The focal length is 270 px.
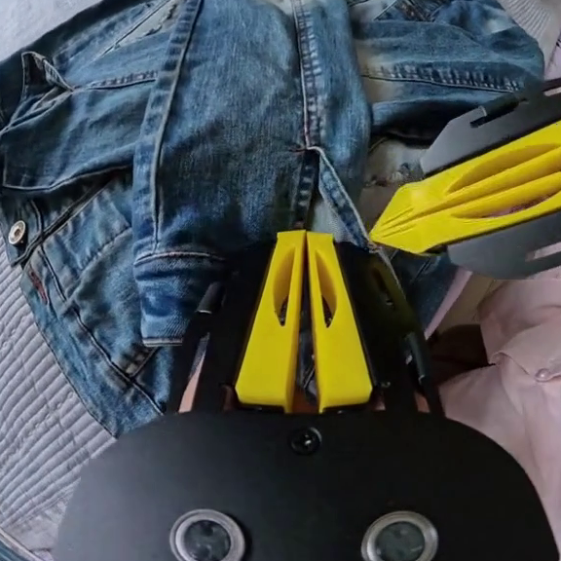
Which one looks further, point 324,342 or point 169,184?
point 169,184

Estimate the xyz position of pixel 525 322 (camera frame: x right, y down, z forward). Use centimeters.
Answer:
(31.4, 7.3, 27.0)

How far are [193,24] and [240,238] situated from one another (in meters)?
0.199

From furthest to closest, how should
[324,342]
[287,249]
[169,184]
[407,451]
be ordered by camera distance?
[169,184] → [287,249] → [324,342] → [407,451]

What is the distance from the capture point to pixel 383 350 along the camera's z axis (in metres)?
0.075

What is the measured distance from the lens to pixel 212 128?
0.146m

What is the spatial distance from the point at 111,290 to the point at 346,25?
0.274m

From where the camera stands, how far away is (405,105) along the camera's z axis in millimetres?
157

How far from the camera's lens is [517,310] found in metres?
0.288

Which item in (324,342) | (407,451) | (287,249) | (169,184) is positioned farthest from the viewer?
(169,184)

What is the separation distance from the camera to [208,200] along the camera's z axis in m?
0.150

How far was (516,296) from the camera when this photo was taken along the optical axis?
29.7cm

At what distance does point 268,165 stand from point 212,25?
0.157 meters

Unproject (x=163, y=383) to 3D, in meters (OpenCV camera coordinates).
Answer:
(-0.072, 0.065, 0.159)

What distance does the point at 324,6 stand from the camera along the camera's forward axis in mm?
174

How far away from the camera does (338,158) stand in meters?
0.149

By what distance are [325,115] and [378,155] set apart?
51 mm

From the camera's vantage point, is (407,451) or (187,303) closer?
(407,451)

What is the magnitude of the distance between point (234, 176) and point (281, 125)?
0.044 metres

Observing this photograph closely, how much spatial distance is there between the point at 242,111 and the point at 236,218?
6.8 cm

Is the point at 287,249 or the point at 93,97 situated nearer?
the point at 287,249

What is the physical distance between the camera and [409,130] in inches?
6.68

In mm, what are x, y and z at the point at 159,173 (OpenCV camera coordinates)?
(-71, -57, 141)
